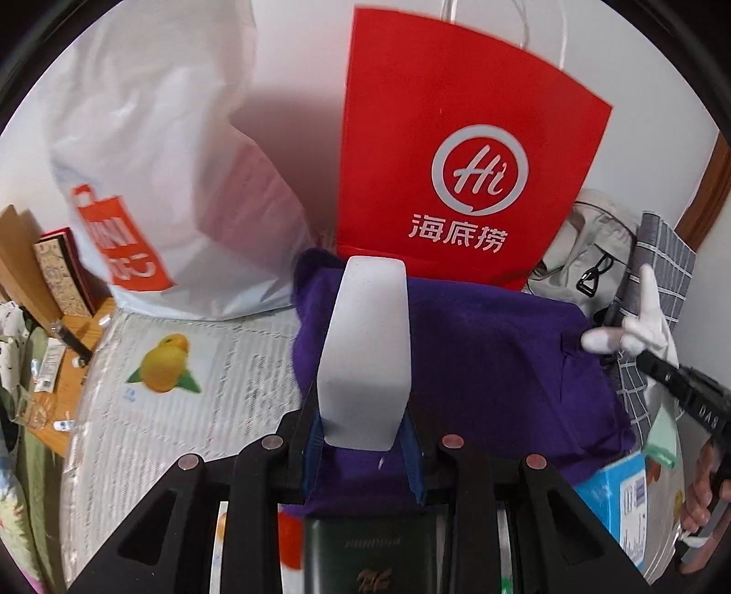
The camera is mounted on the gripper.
point x=472, y=406 z-depth (mm) = 234
distance between point x=233, y=113 and point x=548, y=390 (mm) = 371
camera-to-point x=427, y=312 distance (mm) = 283
